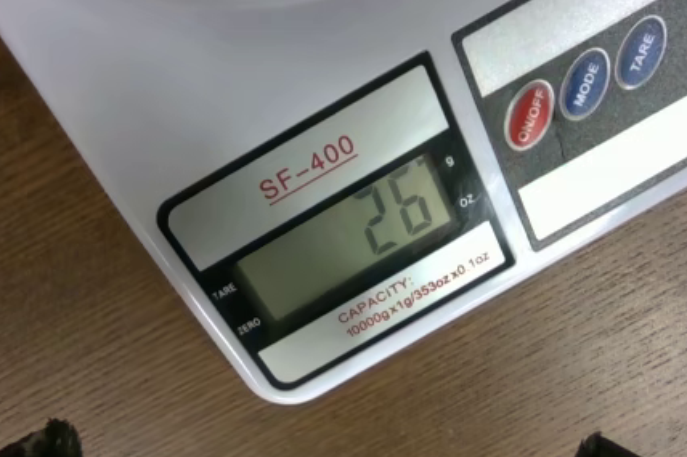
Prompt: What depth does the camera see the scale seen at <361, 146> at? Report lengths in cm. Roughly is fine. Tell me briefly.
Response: The estimated depth of the scale seen at <361, 146> from the camera is 11 cm.

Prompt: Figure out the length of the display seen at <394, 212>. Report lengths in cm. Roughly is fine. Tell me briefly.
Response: Taking its longest dimension, the display seen at <394, 212> measures about 5 cm.

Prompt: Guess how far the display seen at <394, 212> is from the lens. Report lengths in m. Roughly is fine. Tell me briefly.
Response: The display seen at <394, 212> has a depth from the camera of 0.12 m.

